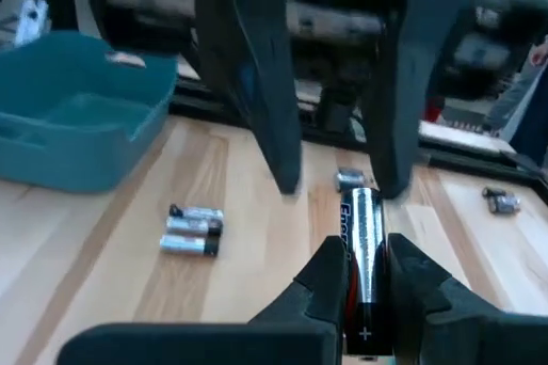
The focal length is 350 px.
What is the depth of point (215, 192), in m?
0.377
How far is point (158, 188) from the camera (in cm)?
35.8
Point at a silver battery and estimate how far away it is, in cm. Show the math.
Location: (183, 225)
Edge pixels: (166, 224), (221, 229)
Apparent size = √((221 - 166)² + (229 - 224)²) = 55 px
Actual size ≈ 4.9 cm
Distance from the camera = focal length · actual size / apparent size = 350 · 4.9 / 55 = 31.2 cm
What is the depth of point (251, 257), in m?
0.320
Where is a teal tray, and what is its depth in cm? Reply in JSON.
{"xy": [73, 97], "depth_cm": 43.7}
